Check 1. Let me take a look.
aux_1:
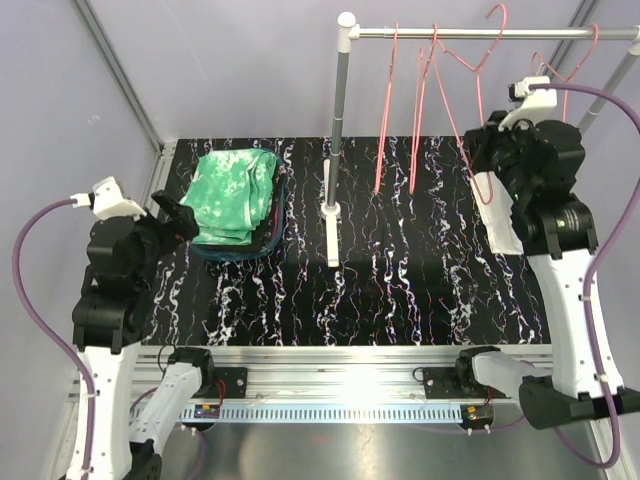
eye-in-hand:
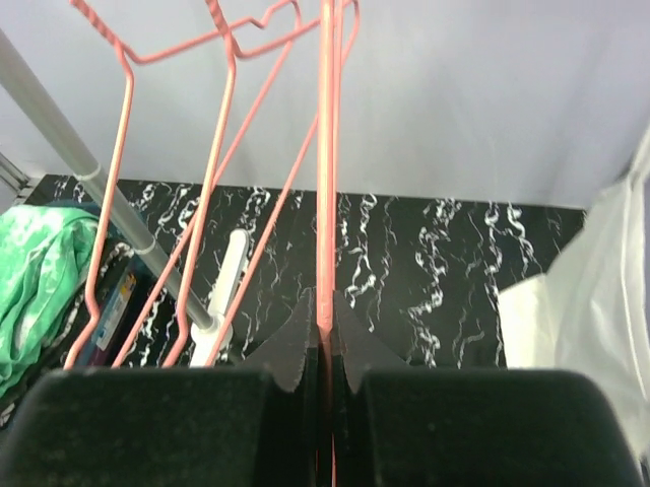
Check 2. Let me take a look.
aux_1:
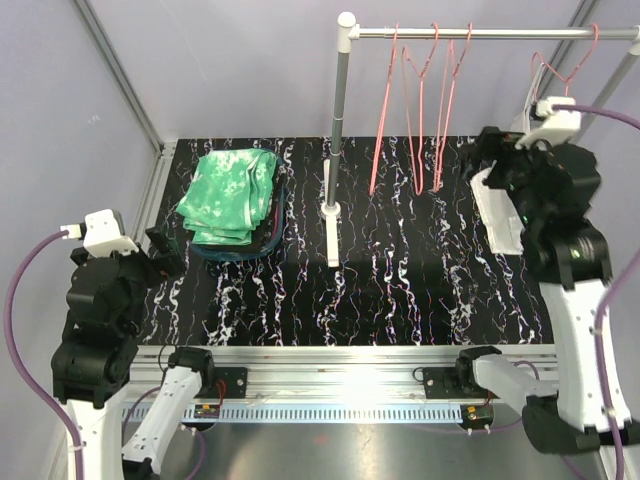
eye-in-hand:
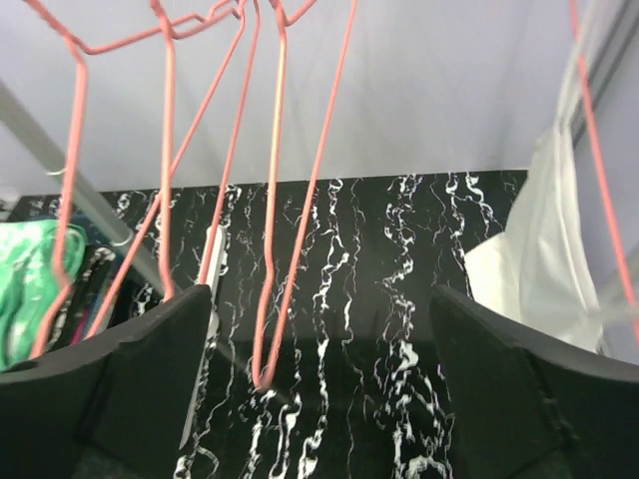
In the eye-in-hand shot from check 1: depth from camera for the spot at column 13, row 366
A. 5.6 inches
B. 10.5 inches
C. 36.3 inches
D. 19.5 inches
D.
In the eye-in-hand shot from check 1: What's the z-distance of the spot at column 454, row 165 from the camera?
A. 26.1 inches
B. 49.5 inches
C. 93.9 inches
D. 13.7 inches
A.
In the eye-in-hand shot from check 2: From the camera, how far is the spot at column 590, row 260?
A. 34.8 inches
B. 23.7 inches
B.
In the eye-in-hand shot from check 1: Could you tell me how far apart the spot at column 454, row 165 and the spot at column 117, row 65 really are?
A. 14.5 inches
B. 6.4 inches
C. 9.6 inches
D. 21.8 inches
D.
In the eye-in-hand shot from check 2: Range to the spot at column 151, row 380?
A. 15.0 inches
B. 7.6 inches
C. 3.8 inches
C.
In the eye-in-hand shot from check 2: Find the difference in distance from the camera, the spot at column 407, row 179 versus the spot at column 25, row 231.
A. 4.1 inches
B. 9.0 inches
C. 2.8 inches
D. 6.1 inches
D.
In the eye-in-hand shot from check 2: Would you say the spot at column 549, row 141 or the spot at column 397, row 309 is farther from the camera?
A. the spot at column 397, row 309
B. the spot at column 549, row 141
A.
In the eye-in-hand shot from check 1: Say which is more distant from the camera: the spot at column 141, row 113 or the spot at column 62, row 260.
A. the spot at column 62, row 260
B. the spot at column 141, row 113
B.
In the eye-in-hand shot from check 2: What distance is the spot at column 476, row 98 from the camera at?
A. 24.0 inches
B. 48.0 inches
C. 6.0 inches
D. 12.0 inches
A.
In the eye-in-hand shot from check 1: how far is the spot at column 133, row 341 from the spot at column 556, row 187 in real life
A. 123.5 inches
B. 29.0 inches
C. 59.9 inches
B.
